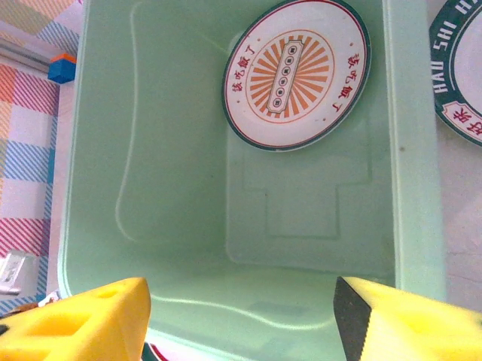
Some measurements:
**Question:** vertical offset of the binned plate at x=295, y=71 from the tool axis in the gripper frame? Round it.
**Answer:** 4 cm up

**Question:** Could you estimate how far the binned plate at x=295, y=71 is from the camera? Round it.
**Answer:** about 34 cm

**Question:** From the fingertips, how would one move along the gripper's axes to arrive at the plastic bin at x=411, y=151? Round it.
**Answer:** 6 cm right, 4 cm up, 3 cm forward

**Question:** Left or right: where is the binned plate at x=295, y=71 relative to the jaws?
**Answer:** right

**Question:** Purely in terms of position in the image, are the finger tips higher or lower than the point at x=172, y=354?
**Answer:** higher

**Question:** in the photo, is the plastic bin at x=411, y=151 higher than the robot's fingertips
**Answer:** yes

